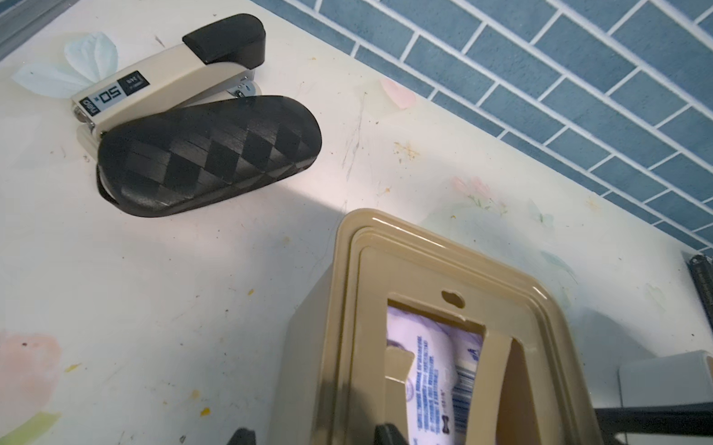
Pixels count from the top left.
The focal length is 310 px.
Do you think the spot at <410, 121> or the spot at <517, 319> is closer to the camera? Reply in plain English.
Checking the spot at <410, 121> against the spot at <517, 319>, the one with less depth is the spot at <517, 319>.

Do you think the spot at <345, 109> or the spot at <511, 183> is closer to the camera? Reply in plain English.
Checking the spot at <345, 109> against the spot at <511, 183>, the one with less depth is the spot at <345, 109>.

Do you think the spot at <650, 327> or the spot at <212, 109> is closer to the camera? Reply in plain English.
Checking the spot at <650, 327> against the spot at <212, 109>, the one with less depth is the spot at <212, 109>.

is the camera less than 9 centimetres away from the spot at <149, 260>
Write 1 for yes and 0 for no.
0

